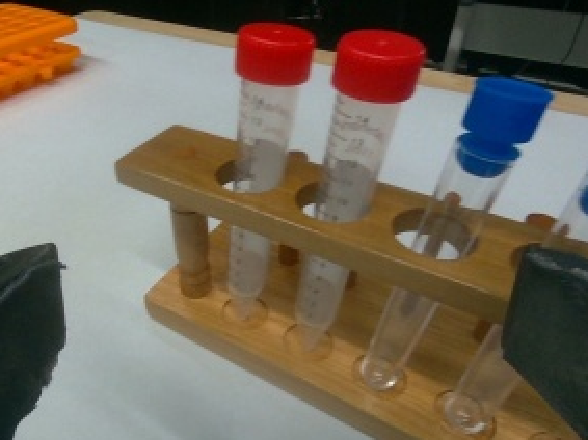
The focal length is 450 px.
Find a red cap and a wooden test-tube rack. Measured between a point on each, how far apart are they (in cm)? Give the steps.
Red cap: pixel (275, 44), depth ≈ 11.1 cm
Wooden test-tube rack: pixel (177, 169), depth ≈ 15.2 cm
Gap in the image plane ≈ 3.8 cm
Depth gap = 15.2 − 11.1 = 4.1 cm
Total distance = √(gap in the image plane² + depth gap²) = √(3.8² + 4.1²) = 5.6 cm
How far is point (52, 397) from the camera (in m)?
0.183
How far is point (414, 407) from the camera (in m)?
0.159
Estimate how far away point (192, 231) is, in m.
0.173
